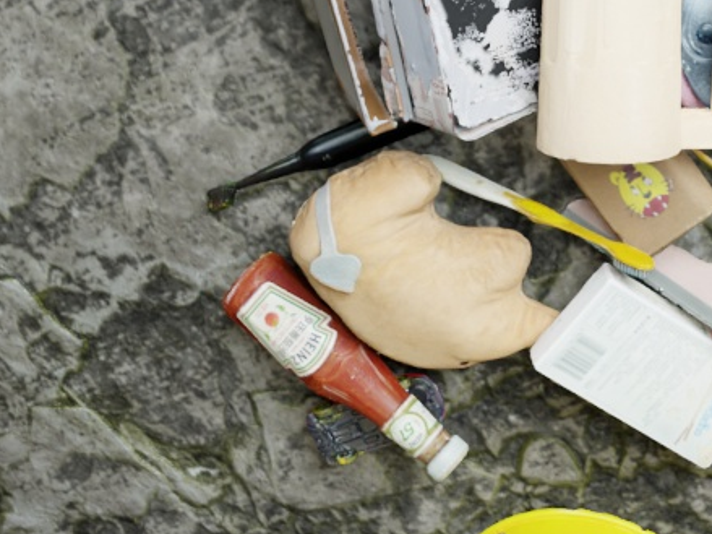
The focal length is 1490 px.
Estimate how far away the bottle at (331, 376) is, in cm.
107.4
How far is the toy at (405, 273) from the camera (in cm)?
102.9
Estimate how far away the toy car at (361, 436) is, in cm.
112.3
